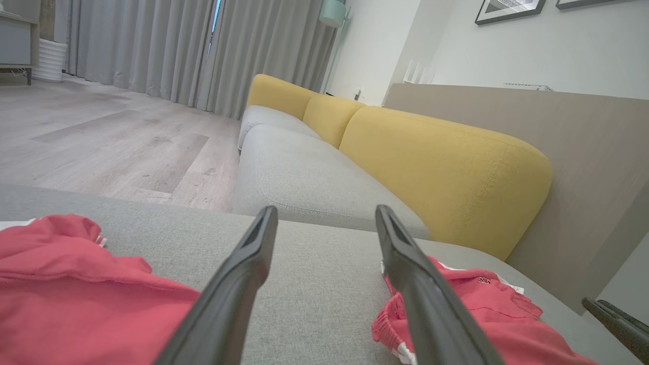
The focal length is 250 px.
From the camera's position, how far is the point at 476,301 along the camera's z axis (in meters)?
0.308

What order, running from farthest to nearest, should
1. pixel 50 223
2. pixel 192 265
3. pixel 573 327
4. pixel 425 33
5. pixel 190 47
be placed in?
pixel 190 47
pixel 425 33
pixel 573 327
pixel 192 265
pixel 50 223

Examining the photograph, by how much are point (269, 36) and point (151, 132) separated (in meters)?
2.098

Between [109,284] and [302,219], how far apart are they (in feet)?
1.526

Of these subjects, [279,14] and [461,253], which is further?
[279,14]

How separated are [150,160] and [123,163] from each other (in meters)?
0.143

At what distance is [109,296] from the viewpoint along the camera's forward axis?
5.62 inches

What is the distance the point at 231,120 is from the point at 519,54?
114.37 inches

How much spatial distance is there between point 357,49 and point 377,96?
0.909m

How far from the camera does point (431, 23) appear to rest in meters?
1.732

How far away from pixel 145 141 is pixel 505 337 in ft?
6.286

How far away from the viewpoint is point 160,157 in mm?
1399

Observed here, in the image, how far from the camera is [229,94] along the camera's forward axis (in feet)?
10.497

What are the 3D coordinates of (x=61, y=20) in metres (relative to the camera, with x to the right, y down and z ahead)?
(-2.664, -1.763, 2.294)

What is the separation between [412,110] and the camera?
1.558 m

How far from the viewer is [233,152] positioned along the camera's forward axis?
1.942 metres

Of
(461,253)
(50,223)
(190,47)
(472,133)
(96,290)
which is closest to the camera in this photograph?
(96,290)

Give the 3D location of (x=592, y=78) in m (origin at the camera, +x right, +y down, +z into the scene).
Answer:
(1.089, -0.470, 0.937)

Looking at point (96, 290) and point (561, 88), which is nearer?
point (96, 290)

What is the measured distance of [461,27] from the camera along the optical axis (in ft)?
5.385

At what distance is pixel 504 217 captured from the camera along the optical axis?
75.0 cm

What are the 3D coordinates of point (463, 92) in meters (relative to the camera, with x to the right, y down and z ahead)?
(0.694, -0.508, 1.216)
